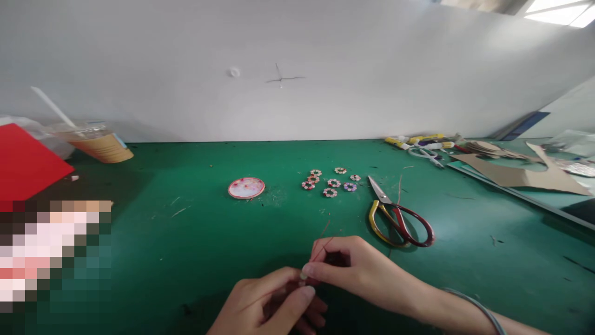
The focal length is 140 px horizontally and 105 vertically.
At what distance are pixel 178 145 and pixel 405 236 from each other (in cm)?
65.7

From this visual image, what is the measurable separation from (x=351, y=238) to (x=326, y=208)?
11.8 centimetres

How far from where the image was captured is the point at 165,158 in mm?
408

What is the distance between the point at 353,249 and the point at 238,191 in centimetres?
24.4

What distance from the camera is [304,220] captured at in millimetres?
260

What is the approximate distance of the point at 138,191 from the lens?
30.1cm

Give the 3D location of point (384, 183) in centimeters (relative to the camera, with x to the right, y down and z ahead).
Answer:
(22.0, 5.1, 35.9)

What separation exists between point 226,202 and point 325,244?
21.2 cm

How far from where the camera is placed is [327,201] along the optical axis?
302mm

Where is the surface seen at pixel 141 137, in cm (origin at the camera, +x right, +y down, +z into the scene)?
(-47.9, -12.3, 44.6)

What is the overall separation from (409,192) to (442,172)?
0.183 meters

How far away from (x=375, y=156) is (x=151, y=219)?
0.587 metres

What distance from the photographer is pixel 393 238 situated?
23.6 cm

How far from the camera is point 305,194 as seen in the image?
1.027 ft

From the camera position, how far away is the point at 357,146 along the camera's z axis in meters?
0.542

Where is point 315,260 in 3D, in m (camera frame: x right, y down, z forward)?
(0.022, 0.135, 0.159)

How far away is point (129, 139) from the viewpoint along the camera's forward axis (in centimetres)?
43.7

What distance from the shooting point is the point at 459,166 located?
447mm
